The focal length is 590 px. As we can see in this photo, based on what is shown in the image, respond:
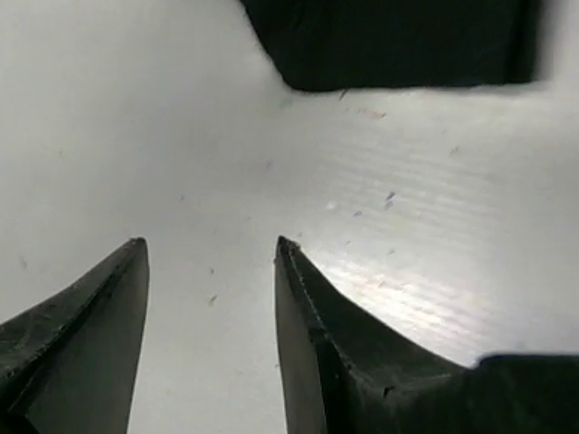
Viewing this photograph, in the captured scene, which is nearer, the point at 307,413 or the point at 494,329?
the point at 307,413

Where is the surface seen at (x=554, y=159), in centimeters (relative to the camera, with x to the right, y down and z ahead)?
(9.6, -2.1, 22.2)

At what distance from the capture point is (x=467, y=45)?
0.233 metres

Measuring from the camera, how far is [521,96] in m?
0.226

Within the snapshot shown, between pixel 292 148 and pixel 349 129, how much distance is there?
0.030 meters

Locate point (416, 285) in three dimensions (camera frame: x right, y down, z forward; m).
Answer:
(0.052, 0.028, 0.250)

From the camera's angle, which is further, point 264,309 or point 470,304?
point 264,309

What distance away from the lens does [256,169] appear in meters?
0.288

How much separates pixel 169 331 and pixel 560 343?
190 millimetres

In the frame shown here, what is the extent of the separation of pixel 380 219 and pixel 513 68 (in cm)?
7.9

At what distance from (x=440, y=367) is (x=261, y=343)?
0.725 ft

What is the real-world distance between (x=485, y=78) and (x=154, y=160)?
177 mm

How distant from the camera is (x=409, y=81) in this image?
0.246 m

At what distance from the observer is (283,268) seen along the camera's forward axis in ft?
0.407

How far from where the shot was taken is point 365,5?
0.831 ft

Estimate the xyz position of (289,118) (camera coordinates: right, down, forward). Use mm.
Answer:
(0, -46, 277)

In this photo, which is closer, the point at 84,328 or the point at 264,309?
the point at 84,328

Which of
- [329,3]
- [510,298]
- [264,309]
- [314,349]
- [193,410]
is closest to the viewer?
[314,349]

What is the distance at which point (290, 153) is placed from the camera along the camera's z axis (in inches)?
10.92

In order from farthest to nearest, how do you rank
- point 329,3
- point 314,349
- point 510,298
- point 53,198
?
1. point 53,198
2. point 329,3
3. point 510,298
4. point 314,349

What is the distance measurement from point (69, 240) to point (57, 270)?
0.023 m

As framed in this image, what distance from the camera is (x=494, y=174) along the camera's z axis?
0.233 m

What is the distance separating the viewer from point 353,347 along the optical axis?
8.4 centimetres
